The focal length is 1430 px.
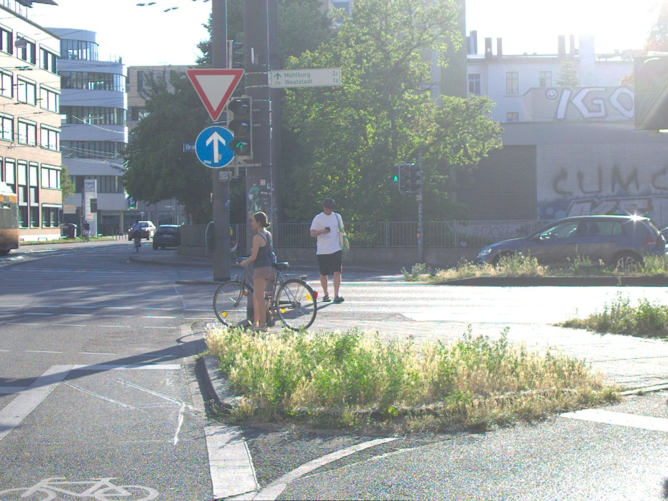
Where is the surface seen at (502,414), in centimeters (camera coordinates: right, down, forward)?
(124, 120, 1058)

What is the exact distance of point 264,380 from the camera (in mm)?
11325

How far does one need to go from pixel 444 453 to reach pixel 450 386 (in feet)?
8.08

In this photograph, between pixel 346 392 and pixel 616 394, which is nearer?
pixel 346 392

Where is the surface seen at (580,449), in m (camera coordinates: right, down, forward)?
(1.59, 1.28, 9.25)

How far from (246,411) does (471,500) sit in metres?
3.33

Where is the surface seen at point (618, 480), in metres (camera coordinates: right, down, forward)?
(1.63, 1.31, 8.23)

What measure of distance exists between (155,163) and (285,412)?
4597 centimetres

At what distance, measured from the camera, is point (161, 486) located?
783cm

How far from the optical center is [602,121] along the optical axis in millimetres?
56354

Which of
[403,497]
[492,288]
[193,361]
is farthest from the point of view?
[492,288]

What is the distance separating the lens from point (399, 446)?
9.31 meters

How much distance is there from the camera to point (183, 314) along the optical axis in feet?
72.6

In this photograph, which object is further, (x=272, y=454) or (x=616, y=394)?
(x=616, y=394)

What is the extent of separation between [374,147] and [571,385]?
118 feet

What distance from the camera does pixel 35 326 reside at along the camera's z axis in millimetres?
19660

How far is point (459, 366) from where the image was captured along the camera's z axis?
1160 cm

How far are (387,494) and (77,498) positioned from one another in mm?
1630

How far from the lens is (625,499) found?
756 cm

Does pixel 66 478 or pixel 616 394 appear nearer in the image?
pixel 66 478

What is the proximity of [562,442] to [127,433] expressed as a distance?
2946 mm

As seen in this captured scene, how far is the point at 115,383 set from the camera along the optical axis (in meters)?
13.0

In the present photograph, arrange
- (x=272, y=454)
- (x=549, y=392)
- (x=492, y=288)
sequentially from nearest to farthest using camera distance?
(x=272, y=454) → (x=549, y=392) → (x=492, y=288)
